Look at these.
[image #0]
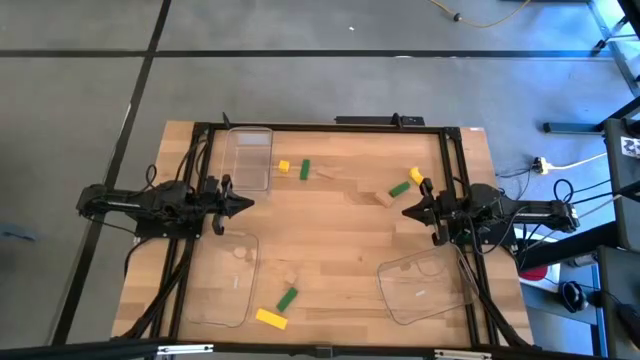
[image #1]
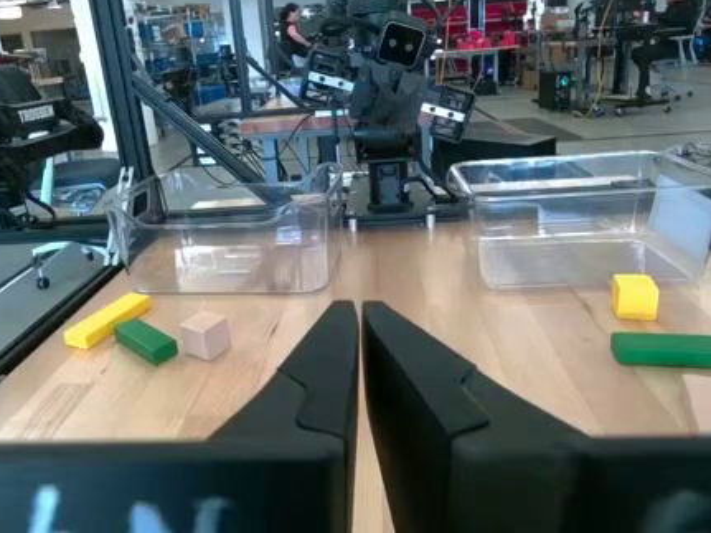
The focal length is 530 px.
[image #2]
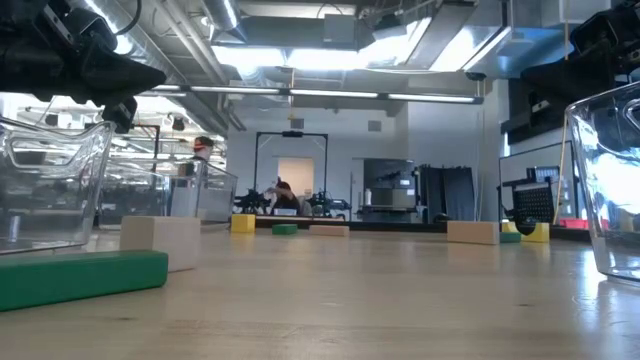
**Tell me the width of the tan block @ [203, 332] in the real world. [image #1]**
around 4.1 cm

